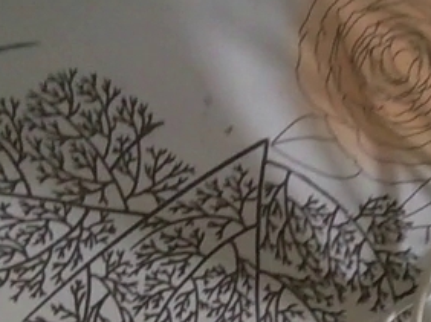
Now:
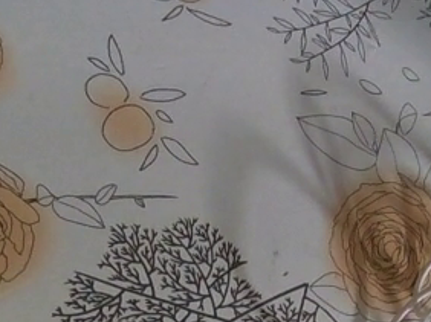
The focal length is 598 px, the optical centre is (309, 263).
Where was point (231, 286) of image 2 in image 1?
[145, 162]
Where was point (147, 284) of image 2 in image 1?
[17, 179]
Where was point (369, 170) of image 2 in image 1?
out of view
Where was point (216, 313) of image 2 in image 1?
[127, 206]
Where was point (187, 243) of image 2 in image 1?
[66, 109]
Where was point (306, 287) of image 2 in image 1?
[266, 146]
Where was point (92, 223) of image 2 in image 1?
out of view
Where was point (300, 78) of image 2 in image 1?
out of view
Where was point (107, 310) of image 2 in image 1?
out of view
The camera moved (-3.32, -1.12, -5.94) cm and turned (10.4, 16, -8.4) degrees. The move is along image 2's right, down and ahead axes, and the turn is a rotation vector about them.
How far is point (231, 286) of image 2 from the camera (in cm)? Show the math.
Same point in image 1: (145, 162)
Lens distortion: small
Without the rotation = (145, 162) rotated by (-10.4, -16, 8.4) degrees = (-38, 228)
Shift in x = -38 - 231 = -269 px
Pixels from centre = -38 - 309 = -347 px
Depth = (focal length * move right - pixels from centre * move ahead) / shift = (598 * (-3.32) - (-347) * (-5.94)) / (-269) = (-1985.36 - 2061.18) / (-269) = -4046.54 / (-269) = 15.0 cm
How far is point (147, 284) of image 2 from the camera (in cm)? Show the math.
Same point in image 1: (17, 179)
Lens distortion: small
Without the rotation = (17, 179) rotated by (-10.4, -16, 8.4) degrees = (-210, 219)
Shift in x = -210 - 147 = -357 px
Pixels from centre = -210 - 309 = -519 px
Depth = (focal length * move right - pixels from centre * move ahead) / shift = (598 * (-3.32) - (-519) * (-5.94)) / (-357) = (-1985.36 - 3082.86) / (-357) = -5068.22 / (-357) = 14.2 cm
